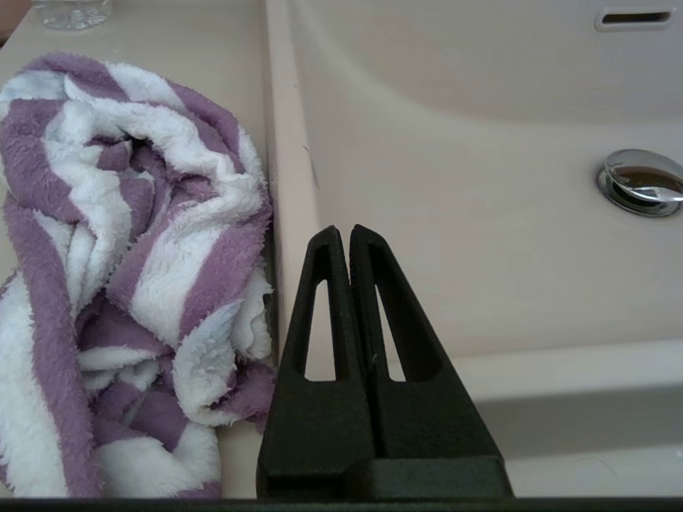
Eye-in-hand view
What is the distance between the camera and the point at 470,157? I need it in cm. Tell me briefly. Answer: 41.3 cm, roughly.
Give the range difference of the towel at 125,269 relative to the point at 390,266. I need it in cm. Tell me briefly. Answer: About 5.8 cm further away.
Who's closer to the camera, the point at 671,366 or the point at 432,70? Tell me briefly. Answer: It looks like the point at 671,366 is nearer.
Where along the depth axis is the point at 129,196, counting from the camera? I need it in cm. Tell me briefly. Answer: That's 19.9 cm.
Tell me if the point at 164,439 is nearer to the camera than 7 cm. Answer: no
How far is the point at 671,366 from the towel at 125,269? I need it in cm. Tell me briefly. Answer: Around 19.0 cm, point to point.
